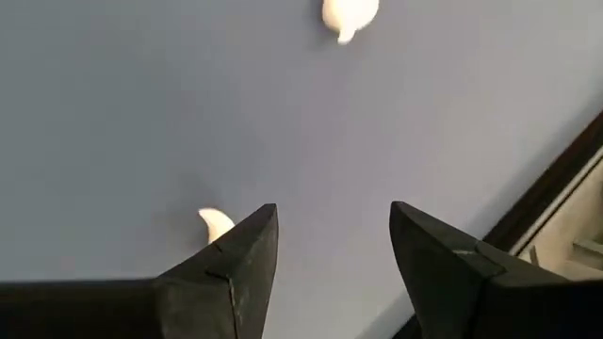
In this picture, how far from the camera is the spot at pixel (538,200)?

9.1 inches

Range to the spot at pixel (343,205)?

6.2 inches

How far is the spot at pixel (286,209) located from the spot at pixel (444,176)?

4.2 inches

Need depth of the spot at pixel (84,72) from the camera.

3.8 inches

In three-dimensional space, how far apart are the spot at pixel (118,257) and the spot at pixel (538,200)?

10.9 inches

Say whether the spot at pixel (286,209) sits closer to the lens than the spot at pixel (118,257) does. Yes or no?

no

